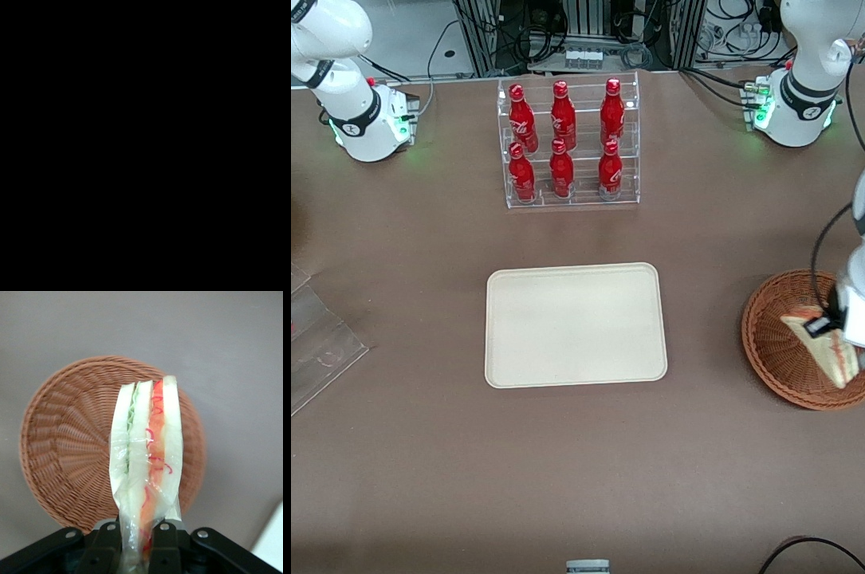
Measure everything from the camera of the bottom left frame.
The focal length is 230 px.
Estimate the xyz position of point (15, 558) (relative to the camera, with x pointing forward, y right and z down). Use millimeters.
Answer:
(98, -52, 52)

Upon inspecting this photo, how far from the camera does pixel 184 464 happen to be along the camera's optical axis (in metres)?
0.364

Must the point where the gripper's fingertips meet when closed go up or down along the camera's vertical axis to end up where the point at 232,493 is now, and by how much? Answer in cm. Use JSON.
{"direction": "down", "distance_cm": 5.3}

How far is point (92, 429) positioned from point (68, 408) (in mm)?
55

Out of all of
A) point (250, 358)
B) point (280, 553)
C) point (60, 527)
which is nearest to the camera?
point (250, 358)

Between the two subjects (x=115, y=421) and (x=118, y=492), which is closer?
(x=118, y=492)

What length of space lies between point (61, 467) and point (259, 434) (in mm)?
349

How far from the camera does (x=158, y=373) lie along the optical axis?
0.328 metres

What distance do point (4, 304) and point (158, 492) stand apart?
448mm

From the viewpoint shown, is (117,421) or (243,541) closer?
(117,421)

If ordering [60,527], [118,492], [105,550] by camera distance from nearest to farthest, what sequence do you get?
[105,550] → [118,492] → [60,527]

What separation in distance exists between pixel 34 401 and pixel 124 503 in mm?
294

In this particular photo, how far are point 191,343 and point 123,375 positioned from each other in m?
0.124

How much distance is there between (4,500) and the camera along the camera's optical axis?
18.10 inches

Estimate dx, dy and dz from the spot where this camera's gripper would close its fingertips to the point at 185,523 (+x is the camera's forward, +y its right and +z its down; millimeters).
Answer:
(245, 79, 111)

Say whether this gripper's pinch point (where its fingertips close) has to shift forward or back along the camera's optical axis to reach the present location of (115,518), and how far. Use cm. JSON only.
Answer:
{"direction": "back", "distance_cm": 2.7}

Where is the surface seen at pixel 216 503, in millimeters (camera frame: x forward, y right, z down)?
(395, 133, 126)

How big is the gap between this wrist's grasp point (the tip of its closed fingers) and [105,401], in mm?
259

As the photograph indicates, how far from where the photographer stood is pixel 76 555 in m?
0.107

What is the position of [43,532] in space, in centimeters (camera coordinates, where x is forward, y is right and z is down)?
(45.5, -18.8, 19.3)

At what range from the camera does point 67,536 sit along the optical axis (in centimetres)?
10.9

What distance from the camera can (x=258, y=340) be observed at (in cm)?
35.2

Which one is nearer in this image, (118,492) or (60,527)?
(118,492)

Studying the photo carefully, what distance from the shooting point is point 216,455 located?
385 millimetres

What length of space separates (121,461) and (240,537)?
0.359 m

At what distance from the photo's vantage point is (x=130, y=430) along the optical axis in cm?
15.3

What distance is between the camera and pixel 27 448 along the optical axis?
38.1 cm
